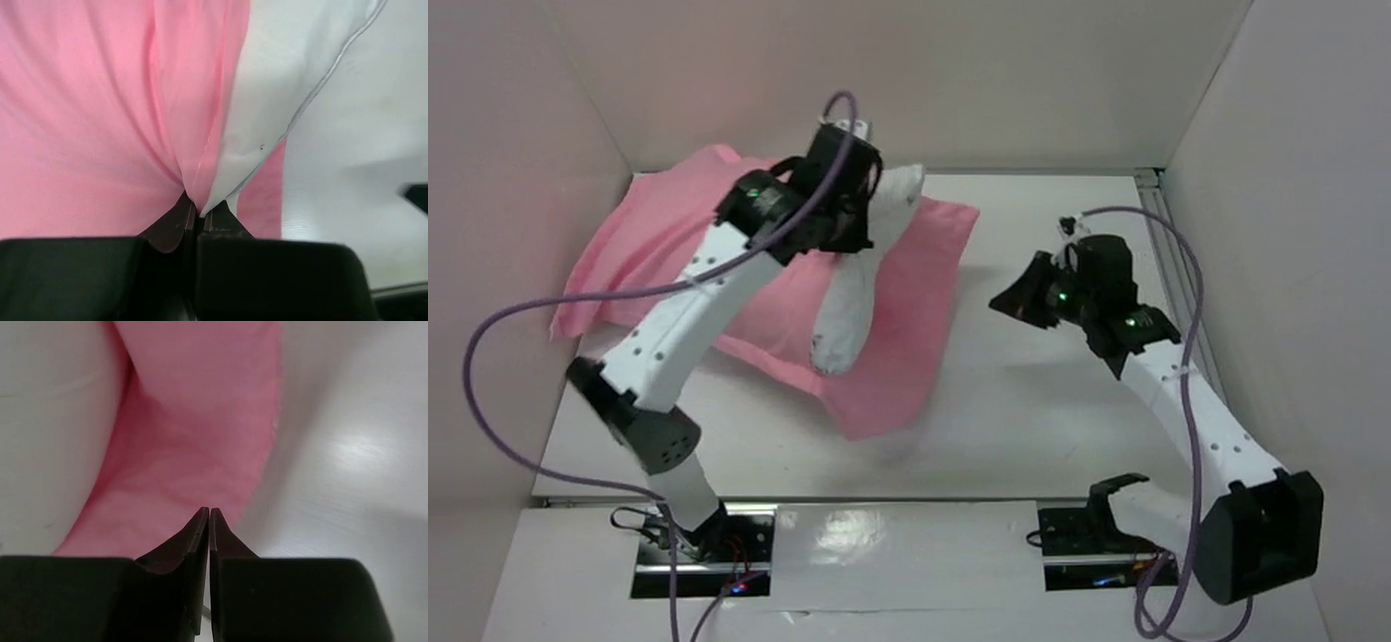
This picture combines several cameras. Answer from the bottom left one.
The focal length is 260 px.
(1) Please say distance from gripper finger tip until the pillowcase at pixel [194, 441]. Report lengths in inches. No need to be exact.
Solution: ~8 inches
